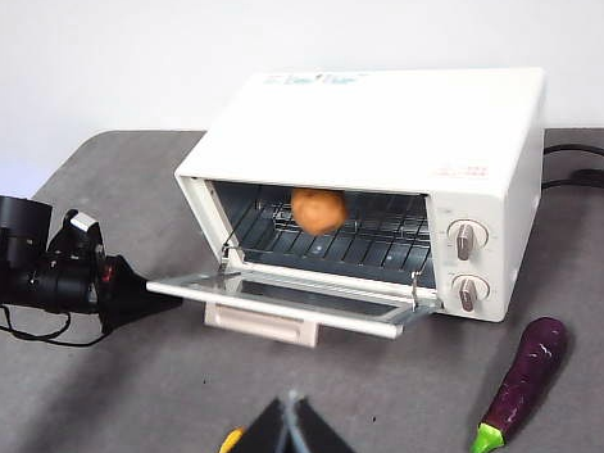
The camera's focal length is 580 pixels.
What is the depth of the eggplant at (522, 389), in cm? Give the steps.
True span: about 15.1 cm
Edge pixels: (493, 450), (556, 319)
Apparent span = sqrt((556 - 493)^2 + (450 - 319)^2) = 145 px
Distance from the camera = focal length * true span / apparent span = 580 * 15.1 / 145 = 60.4 cm
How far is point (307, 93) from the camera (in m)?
0.689
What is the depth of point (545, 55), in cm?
78.0
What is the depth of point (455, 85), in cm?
62.2
